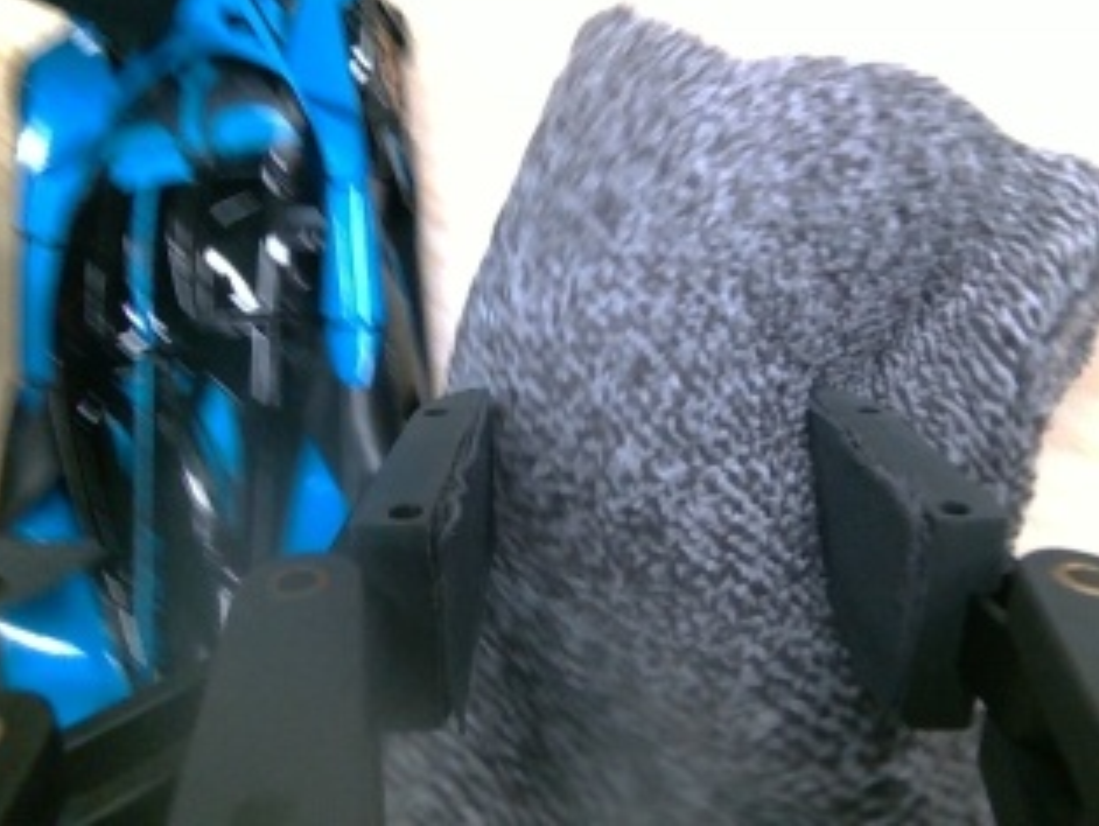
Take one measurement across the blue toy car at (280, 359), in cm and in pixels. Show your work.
Actual span ~ 6.4 cm
Edges: (24, 340), (425, 371)
Span in pixels = sqrt((425 - 24)**2 + (371 - 340)**2) = 402 px
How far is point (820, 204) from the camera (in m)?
0.10
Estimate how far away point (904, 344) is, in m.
0.10
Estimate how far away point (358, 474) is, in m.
0.11
